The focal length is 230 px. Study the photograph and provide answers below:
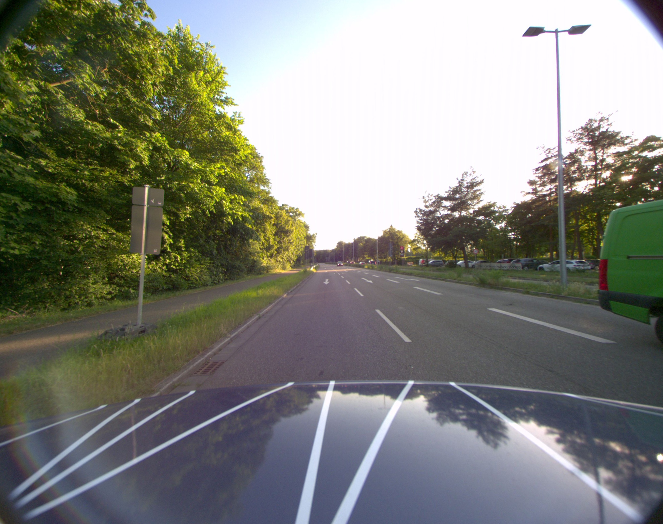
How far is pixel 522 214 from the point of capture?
4363cm

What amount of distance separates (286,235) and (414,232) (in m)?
30.2

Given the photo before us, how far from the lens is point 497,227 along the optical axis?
5484 cm

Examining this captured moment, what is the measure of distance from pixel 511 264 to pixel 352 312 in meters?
32.6

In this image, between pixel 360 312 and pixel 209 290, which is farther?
pixel 209 290

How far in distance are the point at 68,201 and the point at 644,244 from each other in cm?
1269

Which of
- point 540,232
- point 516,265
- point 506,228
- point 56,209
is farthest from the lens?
point 506,228

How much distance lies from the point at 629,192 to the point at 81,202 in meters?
47.6

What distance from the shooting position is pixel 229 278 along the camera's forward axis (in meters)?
18.2

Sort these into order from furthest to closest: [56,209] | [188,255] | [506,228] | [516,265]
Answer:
[506,228]
[516,265]
[188,255]
[56,209]

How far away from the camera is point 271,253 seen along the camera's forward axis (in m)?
33.6

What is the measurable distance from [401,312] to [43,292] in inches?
426

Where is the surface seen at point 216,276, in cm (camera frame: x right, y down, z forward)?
(-785, 83, 1572)

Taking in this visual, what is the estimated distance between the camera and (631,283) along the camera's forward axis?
12.6ft

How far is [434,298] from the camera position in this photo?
960 cm

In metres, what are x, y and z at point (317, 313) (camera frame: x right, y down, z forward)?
(-0.52, 1.60, 7.69)

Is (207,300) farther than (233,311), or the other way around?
(207,300)

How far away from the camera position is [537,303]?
8.18 metres

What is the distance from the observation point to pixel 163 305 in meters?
8.53

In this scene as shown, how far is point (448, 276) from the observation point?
16.3 meters

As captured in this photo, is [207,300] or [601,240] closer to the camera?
[601,240]

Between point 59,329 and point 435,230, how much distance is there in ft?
127

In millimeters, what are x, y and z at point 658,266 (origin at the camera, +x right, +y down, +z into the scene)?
(4959, 32, 3546)
